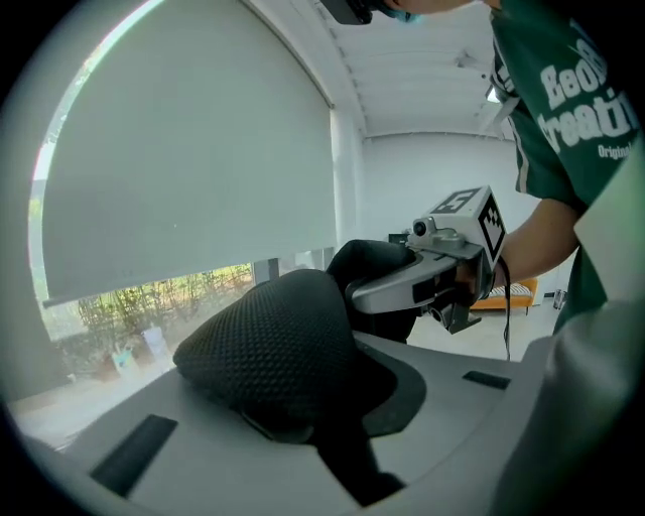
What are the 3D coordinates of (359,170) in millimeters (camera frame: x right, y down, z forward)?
(482, -1189, 2015)

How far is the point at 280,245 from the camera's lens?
880 mm

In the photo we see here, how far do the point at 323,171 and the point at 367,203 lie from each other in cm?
157.7

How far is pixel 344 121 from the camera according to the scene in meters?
1.621

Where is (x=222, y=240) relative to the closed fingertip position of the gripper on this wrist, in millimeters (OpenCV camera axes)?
(-421, -104, 429)

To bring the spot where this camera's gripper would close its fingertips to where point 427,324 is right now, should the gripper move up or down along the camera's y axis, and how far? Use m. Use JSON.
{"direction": "down", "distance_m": 0.909}

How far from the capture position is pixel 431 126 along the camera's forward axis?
203.7 cm

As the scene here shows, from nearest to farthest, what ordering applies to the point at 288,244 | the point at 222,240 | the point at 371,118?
the point at 222,240, the point at 288,244, the point at 371,118

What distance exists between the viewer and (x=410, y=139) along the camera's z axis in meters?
2.341

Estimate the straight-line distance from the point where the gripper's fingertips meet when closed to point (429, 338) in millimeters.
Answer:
2115

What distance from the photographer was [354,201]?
1.720 metres

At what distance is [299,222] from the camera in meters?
1.077

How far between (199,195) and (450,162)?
11.857 feet

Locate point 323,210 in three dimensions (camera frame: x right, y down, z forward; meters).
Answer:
(-0.027, -0.420, 1.450)

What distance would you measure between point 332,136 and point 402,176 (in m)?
1.607

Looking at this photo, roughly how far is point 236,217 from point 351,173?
1.509 m

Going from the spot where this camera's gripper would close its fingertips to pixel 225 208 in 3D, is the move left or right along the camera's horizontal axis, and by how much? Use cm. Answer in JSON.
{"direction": "left", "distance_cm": 42.0}

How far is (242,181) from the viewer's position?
61.1 cm

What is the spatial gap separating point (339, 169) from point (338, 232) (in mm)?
770

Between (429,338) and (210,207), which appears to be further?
(429,338)

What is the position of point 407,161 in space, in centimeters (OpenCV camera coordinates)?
(155.6, -174.2, 244.1)

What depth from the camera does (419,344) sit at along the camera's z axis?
4.750 feet

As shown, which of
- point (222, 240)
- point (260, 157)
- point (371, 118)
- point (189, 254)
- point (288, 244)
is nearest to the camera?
point (189, 254)

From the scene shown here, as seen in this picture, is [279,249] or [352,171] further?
[352,171]

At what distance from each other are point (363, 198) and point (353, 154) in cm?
69.5

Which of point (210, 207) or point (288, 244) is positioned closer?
point (210, 207)

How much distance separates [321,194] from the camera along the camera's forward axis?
142.0cm
